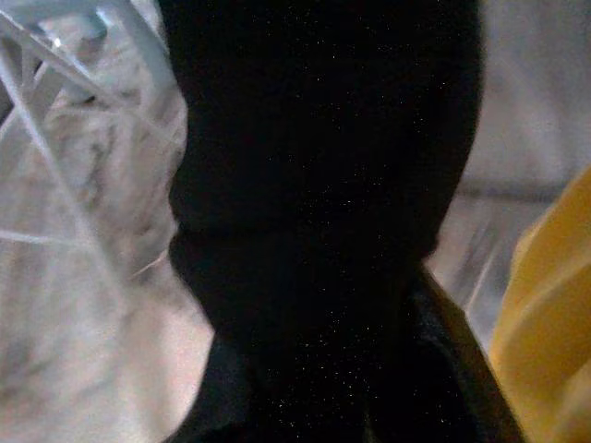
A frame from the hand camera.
The z-distance from the camera to the spot at pixel x=164, y=291 is 32.0 inches.
Taking depth into account, the spot at pixel x=164, y=291 and the spot at pixel x=44, y=381 are 12.0 inches apart.
The spot at pixel x=113, y=60 sits 42.3 inches from the camera.
As far as I can tell, the spot at pixel x=107, y=337 is 31.3 inches from the camera.
The camera depth at the spot at pixel x=100, y=331 is 31.6 inches.
The distance separating the spot at pixel x=113, y=60 and the spot at pixel x=46, y=403 is roughly 35.0 inches.
The distance from the camera to the spot at pixel x=136, y=226 is 34.5 inches.
